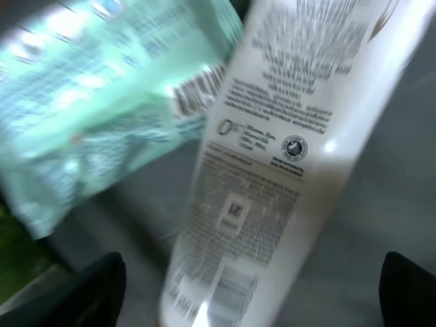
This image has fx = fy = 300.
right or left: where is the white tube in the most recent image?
right
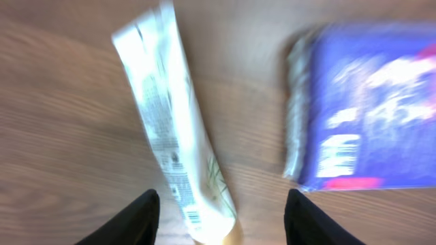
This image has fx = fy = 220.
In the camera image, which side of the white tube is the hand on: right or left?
right
